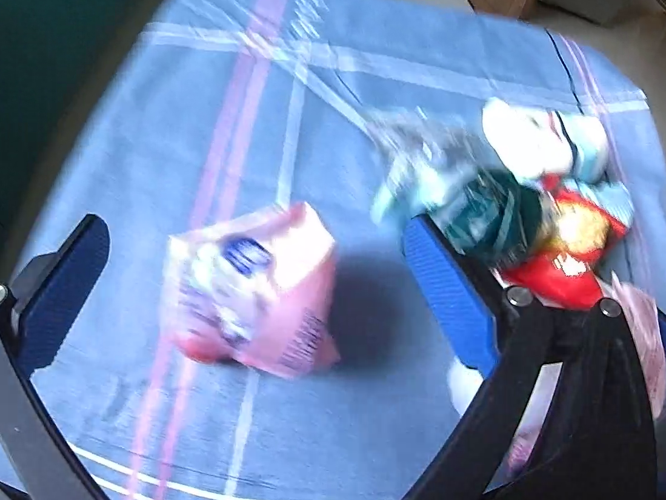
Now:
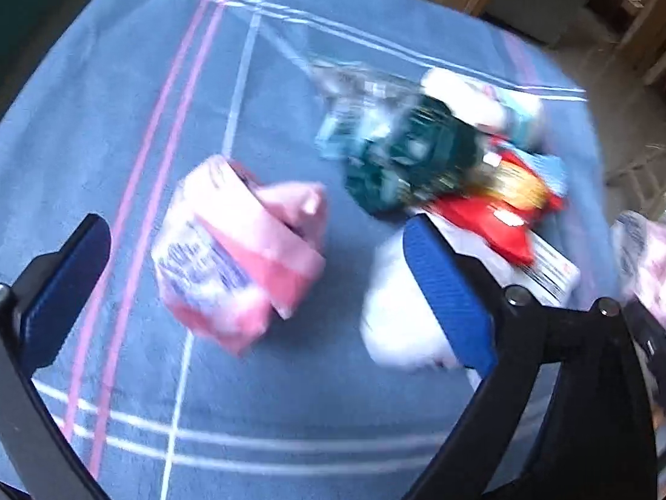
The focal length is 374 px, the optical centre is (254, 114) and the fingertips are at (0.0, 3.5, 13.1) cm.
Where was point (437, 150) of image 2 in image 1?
[500, 234]
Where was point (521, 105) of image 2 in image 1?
[586, 135]
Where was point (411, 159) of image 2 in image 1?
[472, 241]
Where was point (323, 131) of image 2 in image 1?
[379, 203]
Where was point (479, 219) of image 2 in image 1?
[545, 278]
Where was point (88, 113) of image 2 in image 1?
[134, 201]
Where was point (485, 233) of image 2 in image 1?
[552, 291]
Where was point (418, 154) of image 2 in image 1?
[479, 235]
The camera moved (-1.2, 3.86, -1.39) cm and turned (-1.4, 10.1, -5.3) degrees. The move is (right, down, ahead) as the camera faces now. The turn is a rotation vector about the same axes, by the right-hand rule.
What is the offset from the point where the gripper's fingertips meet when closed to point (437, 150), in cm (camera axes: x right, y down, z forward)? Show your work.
Same point in image 1: (500, 234)
Lens distortion: too large to triangulate
Estimated depth ≈ 15.6 cm
Right of the camera ≈ 8.4 cm
Down from the camera ≈ 1.6 cm
Offset = (right, down, depth) - fingertips = (8.4, 1.6, 15.6) - (0.0, 3.5, 13.1) = (8.4, -1.9, 2.5) cm
Is that point where the fingertips would close? no
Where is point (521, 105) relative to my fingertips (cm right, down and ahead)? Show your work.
Same point in image 1: (586, 135)
Lens distortion: too large to triangulate
Estimated depth ≈ 23.9 cm
Right of the camera ≈ 21.0 cm
Down from the camera ≈ -0.8 cm
Offset = (right, down, depth) - fingertips = (21.0, -0.8, 23.9) - (0.0, 3.5, 13.1) = (21.0, -4.3, 10.8) cm
Is that point where the fingertips would close? no
